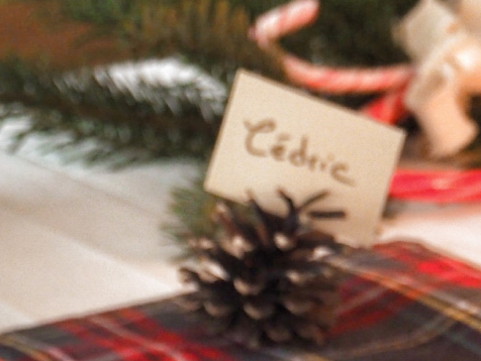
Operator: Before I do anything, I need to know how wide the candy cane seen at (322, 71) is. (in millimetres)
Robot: 46 millimetres
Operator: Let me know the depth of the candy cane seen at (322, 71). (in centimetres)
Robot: 101.9 centimetres
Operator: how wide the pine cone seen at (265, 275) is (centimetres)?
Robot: 6.9 centimetres
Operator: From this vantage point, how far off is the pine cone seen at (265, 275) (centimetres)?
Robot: 83.6 centimetres
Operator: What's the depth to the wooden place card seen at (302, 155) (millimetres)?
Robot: 874 millimetres
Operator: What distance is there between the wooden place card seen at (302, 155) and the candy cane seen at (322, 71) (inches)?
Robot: 6.3 inches
